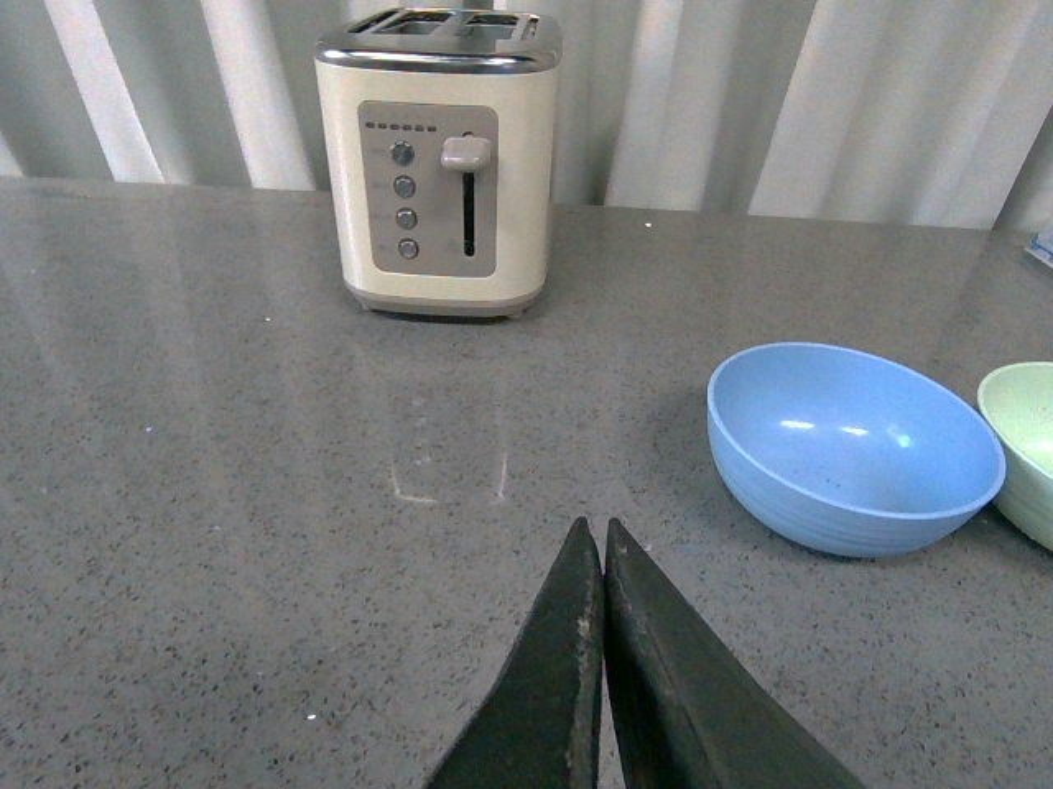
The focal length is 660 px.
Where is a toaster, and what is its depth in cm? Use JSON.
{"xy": [436, 97], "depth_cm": 38.6}
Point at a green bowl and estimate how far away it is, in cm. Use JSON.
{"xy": [1014, 398], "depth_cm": 35.8}
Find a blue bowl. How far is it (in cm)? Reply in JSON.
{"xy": [846, 451], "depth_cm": 35.8}
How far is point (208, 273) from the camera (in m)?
0.548
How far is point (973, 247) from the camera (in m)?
0.664
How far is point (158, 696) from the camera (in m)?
0.246
